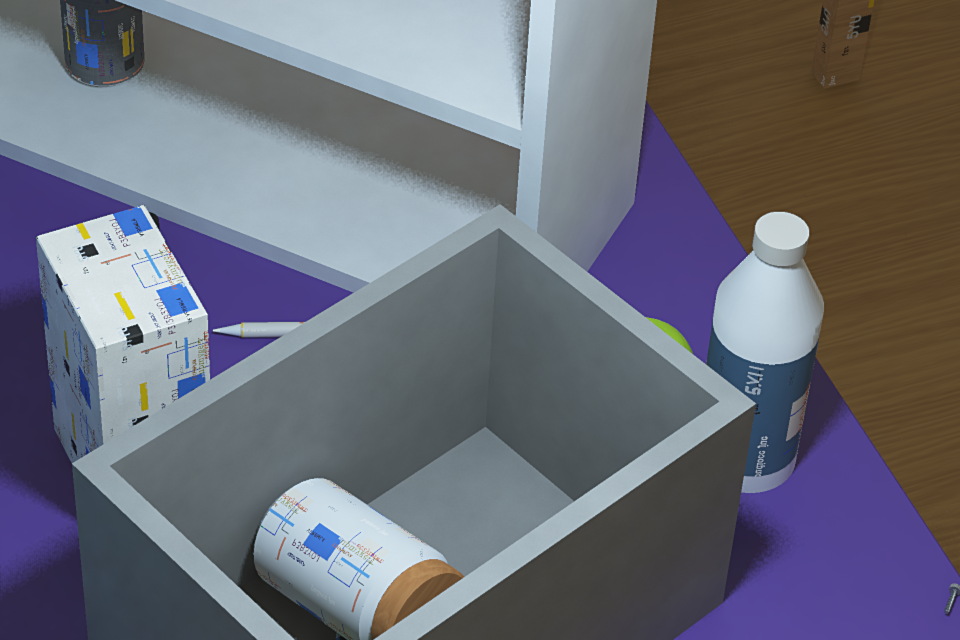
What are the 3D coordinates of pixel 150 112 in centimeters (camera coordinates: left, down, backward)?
(21.8, -13.7, -187.1)

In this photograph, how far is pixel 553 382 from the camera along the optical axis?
162.0 cm

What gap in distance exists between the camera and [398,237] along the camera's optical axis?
1.799 m

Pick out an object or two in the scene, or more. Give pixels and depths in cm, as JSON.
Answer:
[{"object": "jar", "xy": [346, 560], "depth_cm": 153.2}, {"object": "box", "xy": [116, 327], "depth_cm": 152.9}]

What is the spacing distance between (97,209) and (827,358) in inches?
47.72

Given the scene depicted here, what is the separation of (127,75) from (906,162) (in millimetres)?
1391

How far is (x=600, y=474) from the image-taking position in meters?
1.630

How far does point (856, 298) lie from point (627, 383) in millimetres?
1409

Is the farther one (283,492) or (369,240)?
(369,240)

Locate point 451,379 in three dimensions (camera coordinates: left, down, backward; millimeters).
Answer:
(17, 35, -1644)

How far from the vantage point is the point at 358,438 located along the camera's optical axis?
1609mm

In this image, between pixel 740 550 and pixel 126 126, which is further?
pixel 126 126

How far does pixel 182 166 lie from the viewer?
72.30 inches

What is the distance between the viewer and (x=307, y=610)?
1565mm

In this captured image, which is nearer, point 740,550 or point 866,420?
point 740,550

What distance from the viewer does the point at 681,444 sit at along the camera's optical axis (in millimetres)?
1478

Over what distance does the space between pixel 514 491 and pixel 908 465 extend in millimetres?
1177

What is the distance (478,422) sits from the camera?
1.696m
